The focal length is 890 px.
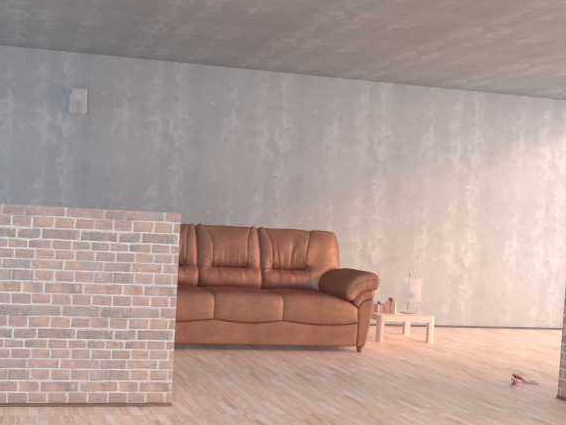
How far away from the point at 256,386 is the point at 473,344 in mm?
3238

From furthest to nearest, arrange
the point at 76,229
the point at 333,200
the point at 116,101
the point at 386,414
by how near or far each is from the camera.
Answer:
the point at 333,200 → the point at 116,101 → the point at 386,414 → the point at 76,229

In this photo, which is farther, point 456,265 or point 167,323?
point 456,265

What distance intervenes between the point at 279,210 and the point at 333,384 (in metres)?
3.28

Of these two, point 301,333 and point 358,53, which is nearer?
point 301,333

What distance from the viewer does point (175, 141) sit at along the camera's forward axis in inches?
333

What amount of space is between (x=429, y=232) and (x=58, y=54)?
411cm

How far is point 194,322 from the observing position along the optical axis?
22.2ft

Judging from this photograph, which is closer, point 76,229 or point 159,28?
point 76,229

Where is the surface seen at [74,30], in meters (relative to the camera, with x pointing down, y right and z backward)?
(-1.46, -1.68, -7.15)

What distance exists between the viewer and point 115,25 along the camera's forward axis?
688 centimetres

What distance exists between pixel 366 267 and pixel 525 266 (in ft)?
5.99

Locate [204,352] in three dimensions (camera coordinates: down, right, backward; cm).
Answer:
(107, -60, -670)

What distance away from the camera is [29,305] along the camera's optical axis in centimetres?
456

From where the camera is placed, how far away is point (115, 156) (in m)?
8.30

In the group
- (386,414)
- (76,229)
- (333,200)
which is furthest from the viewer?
(333,200)

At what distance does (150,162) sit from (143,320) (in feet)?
12.6

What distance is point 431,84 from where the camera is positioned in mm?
9087

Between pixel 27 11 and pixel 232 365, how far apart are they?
2.99m

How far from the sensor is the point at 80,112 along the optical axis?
26.3 ft

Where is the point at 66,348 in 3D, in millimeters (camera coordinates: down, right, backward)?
(719, -1149, -4614)

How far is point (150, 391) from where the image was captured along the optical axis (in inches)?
187

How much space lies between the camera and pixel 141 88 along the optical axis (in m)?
8.36
